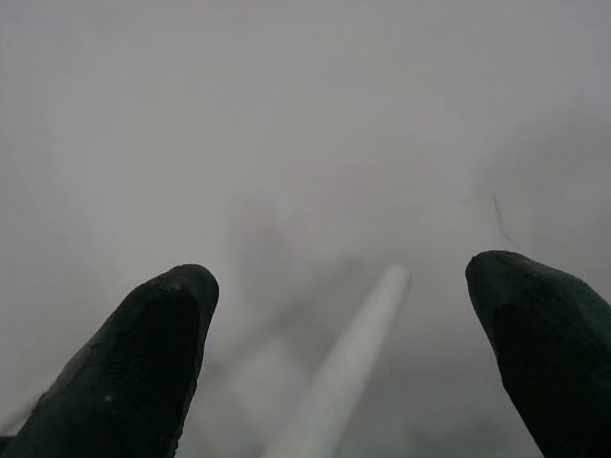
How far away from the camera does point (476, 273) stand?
3.75 inches

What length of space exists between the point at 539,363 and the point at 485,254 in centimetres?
3.5

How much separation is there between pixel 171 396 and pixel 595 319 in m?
0.068

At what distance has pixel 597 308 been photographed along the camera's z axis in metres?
0.065

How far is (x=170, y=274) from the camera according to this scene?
8.8 cm

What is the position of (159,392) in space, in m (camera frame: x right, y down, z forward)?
(-0.023, 0.026, 0.065)

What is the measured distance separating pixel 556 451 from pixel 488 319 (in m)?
0.026

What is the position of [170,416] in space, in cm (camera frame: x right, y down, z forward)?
(-2.2, 3.1, 6.9)

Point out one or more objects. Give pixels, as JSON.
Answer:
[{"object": "blurred white leg", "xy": [342, 371]}]

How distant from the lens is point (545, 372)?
0.066 m

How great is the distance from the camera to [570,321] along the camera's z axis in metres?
0.064

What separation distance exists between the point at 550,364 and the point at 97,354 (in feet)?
0.237

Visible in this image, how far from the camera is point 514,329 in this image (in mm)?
75

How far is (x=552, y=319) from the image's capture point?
0.218 ft

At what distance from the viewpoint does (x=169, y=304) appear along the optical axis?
7.5 cm
